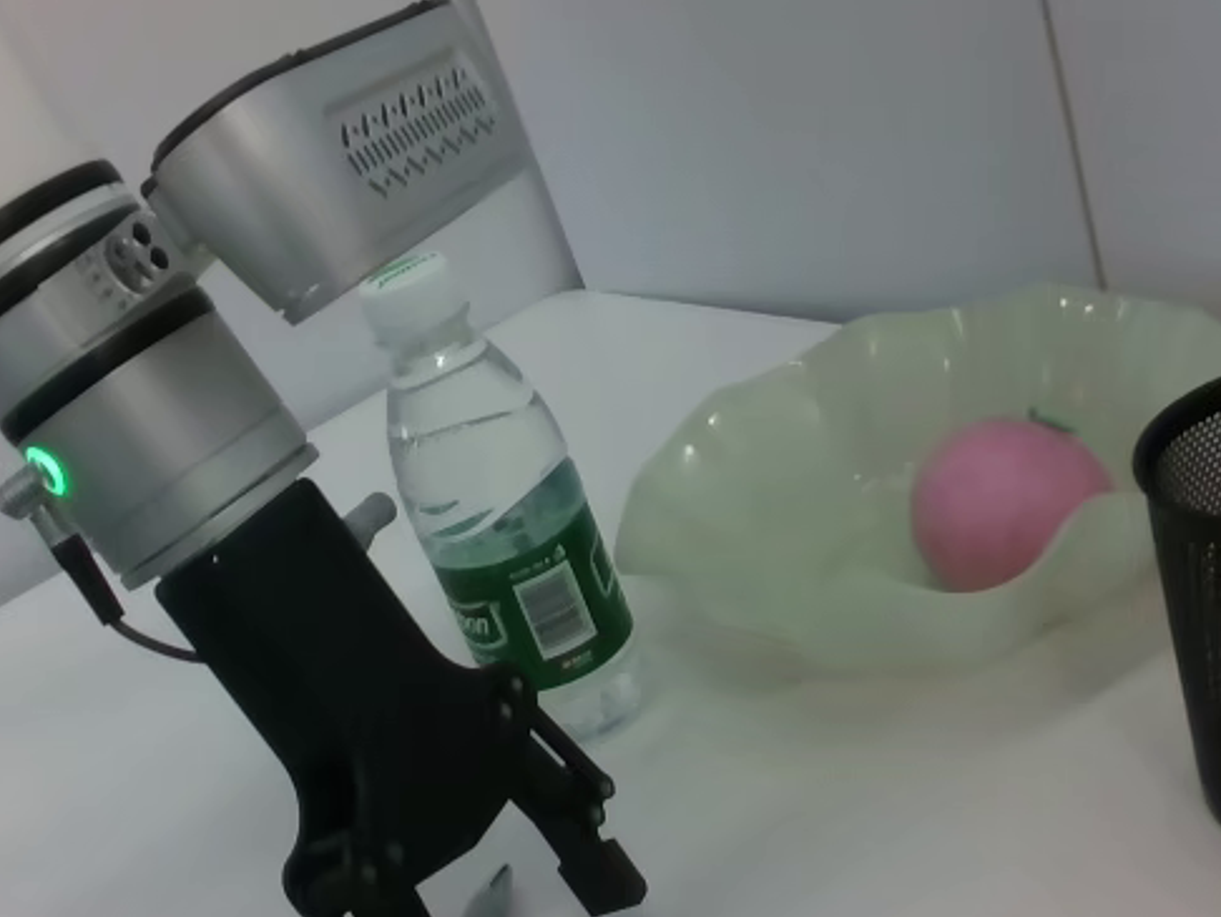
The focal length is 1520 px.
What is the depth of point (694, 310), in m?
0.886
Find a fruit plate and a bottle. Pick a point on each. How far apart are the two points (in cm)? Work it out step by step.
Fruit plate: pixel (767, 508), depth ≈ 59.9 cm
Bottle: pixel (488, 481), depth ≈ 50.0 cm
Offset across the image ≈ 10.9 cm
Depth offset = 59.9 - 50.0 = 9.9 cm
Total distance = √(offset across the image² + depth offset²) = √(10.9² + 9.9²) = 14.7 cm
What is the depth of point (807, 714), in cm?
51.2
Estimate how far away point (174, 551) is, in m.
0.338
